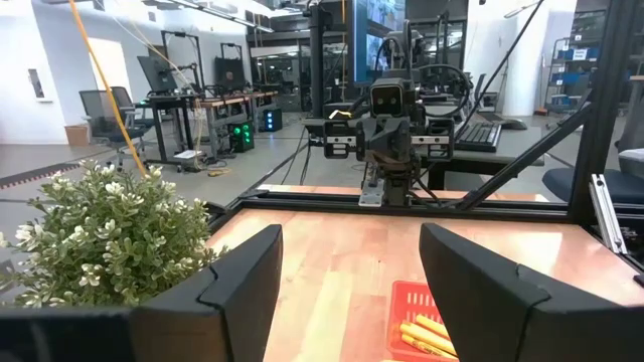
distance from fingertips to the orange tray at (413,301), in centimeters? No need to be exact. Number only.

32

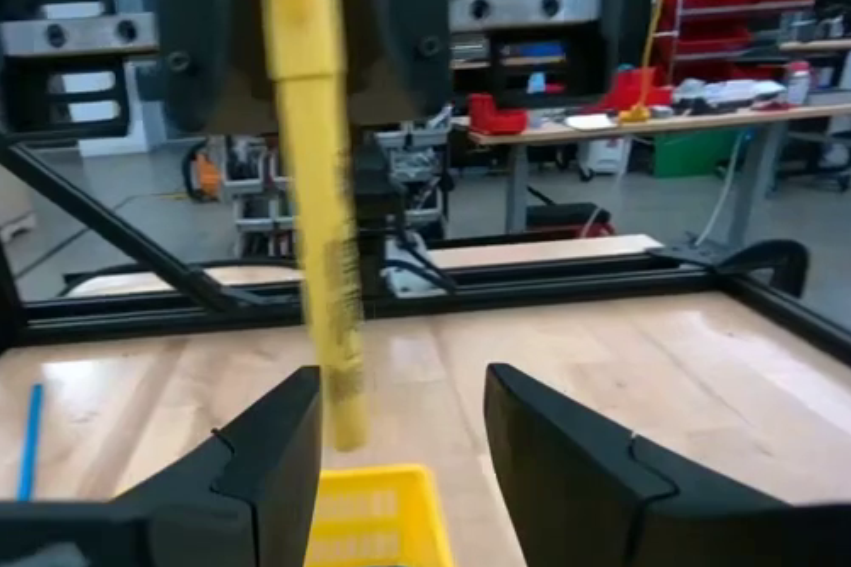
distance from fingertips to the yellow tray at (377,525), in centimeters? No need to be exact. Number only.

19

